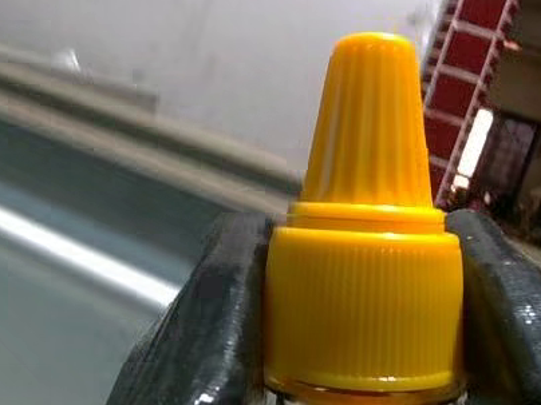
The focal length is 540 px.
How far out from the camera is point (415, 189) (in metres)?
0.073

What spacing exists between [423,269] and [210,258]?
31 mm

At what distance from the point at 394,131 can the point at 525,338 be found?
3.1cm

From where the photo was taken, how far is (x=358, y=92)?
73 mm

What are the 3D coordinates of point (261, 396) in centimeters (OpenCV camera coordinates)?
(-0.1, 2.6, 7.3)

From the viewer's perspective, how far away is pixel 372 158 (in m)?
0.072

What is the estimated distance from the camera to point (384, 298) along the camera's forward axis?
68 millimetres

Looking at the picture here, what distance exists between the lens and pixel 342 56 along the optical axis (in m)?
0.076

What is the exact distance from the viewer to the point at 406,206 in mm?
72

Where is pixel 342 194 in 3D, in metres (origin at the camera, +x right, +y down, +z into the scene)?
(0.010, -0.001, 0.073)

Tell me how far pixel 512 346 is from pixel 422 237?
17 mm

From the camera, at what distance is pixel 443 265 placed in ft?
0.229

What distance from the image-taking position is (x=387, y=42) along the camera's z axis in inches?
2.90

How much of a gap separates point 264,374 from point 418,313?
0.076ft
